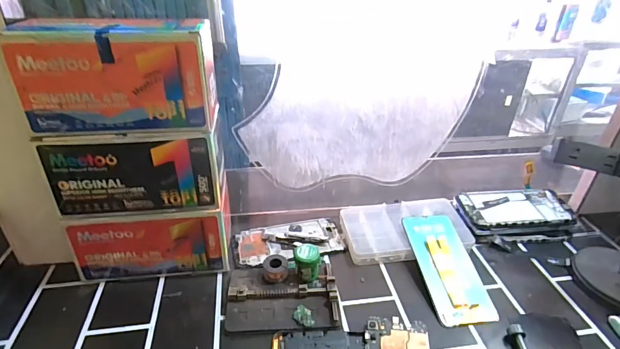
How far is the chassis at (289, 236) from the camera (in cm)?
54.5
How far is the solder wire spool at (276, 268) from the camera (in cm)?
47.9
